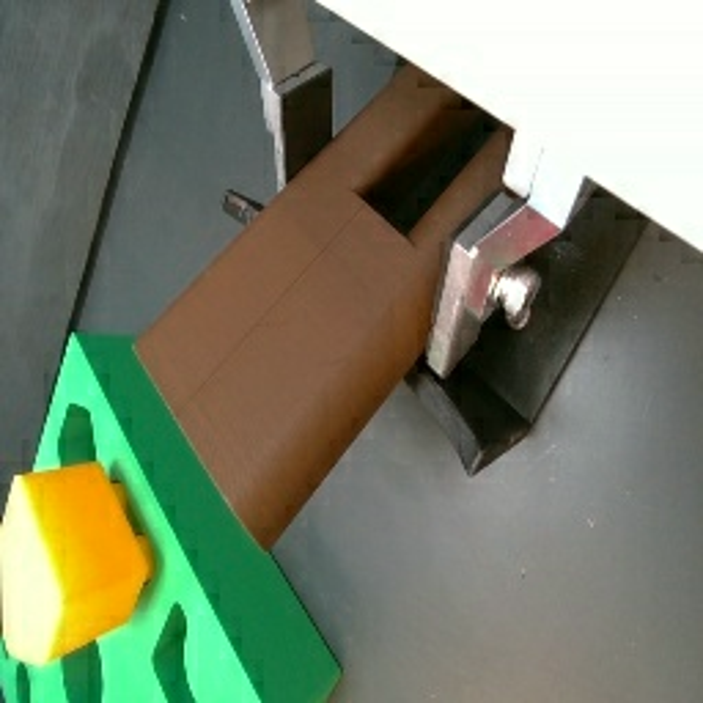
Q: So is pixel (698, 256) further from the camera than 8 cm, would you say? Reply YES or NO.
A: YES
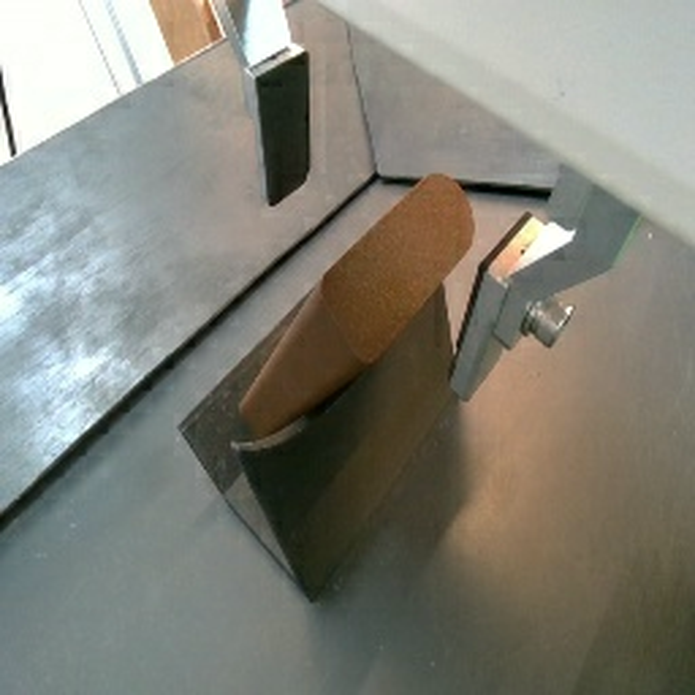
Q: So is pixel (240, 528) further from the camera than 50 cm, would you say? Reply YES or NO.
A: NO
